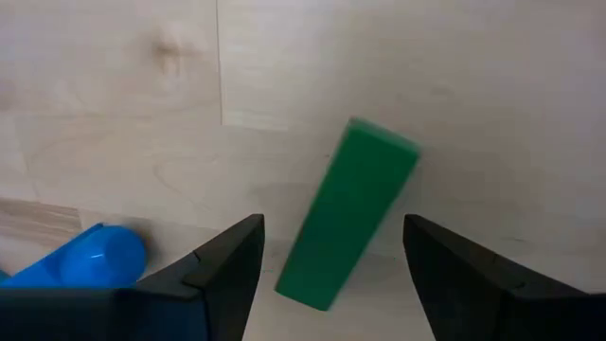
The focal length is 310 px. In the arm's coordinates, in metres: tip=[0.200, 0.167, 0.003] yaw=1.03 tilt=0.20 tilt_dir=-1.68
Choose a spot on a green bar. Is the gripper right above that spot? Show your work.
Green bar: at (349, 212)
Where the gripper would land: (335, 224)
Gap right in the picture ~ 0.004 m
Gap up in the picture ~ 0.006 m
Picture right, in the arm's axes = (cos(yaw), sin(yaw)) = (cos(1.03), sin(1.03)) = (0.515, 0.857)
Picture up, in the arm's axes = (-sin(yaw), cos(yaw)) = (-0.857, 0.515)
Move = gap right * picture right + gap up * picture up = 0.004 * (0.515, 0.857) + 0.006 * (-0.857, 0.515) = (-0.003, 0.007) m
Goal = tip + move = (0.200, 0.167) + (-0.003, 0.007) = (0.197, 0.174) m
Distance to move = sqrt((-0.003)**2 + 0.007**2) = 0.008 m
Lined up (within 0.02 m)? 0.008 < 0.02, so yes
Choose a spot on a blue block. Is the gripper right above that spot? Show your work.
Blue block: at (81, 260)
Where the gripper would land: (335, 224)
Gap right in the picture ~ -0.098 m
Gap up in the picture ~ -0.021 m
Picture right, in the arm's axes = (cos(yaw), sin(yaw)) = (cos(1.03), sin(1.03)) = (0.515, 0.857)
Picture up, in the arm's axes = (-sin(yaw), cos(yaw)) = (-0.857, 0.515)
Move = gap right * picture right + gap up * picture up = -0.098 * (0.515, 0.857) + (-0.021) * (-0.857, 0.515) = (-0.032, -0.095) m
Goal = tip + move = (0.200, 0.167) + (-0.032, -0.095) = (0.168, 0.072) m
Distance to move = sqrt((-0.032)**2 + (-0.095)**2) = 0.100 m
Lined up (within 0.02 m)? 0.100 >= 0.02, so no
